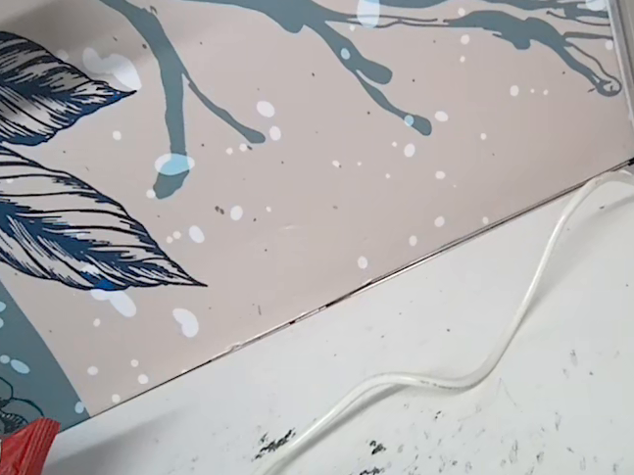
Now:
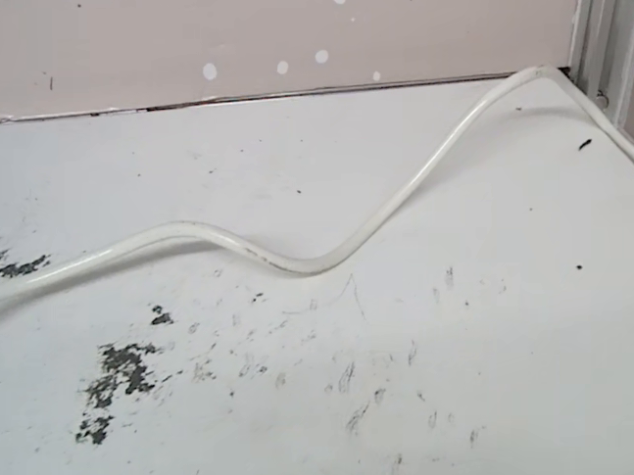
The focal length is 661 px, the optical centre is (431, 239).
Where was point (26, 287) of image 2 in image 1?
[287, 452]
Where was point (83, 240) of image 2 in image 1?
[312, 411]
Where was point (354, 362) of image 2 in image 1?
[517, 440]
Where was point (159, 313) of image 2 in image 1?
[374, 446]
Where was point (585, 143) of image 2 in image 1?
out of view
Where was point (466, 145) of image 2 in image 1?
[566, 251]
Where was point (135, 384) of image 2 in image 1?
out of view
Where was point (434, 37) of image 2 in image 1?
[521, 175]
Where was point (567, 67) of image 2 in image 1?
out of view
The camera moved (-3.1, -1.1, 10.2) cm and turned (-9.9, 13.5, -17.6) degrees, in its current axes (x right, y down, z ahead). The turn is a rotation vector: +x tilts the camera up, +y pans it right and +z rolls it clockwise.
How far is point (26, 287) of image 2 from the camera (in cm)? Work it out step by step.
Same point in image 1: (287, 452)
Lens distortion: small, but non-square pixels can throw off triangulation
Estimated depth ≈ 29.2 cm
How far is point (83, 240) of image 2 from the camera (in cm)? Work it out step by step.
Same point in image 1: (312, 411)
Lens distortion: small, but non-square pixels can throw off triangulation
Estimated depth ≈ 32.3 cm
